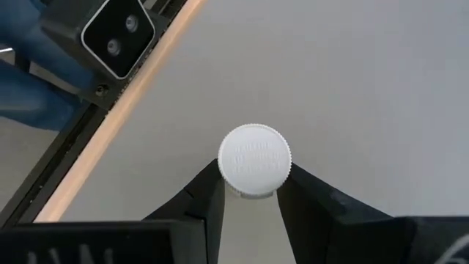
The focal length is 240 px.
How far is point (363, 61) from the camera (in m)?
0.168
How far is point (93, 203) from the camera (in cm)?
14.1
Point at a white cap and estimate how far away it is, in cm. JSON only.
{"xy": [254, 159], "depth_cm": 8.6}
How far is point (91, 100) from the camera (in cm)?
15.5
